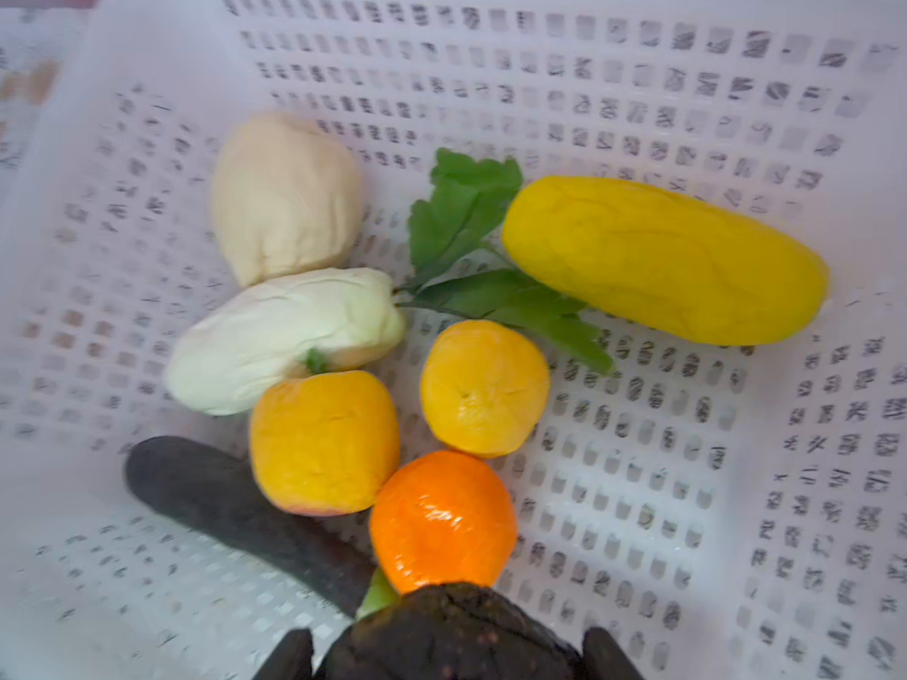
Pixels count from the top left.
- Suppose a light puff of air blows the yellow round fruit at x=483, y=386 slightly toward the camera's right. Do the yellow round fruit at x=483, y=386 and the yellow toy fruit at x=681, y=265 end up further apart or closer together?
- Closer together.
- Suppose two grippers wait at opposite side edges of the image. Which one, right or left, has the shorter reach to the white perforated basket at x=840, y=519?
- Right.
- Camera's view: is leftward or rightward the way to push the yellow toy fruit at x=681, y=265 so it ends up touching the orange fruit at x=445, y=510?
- Leftward.
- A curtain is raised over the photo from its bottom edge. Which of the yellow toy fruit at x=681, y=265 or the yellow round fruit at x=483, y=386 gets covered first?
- The yellow round fruit.
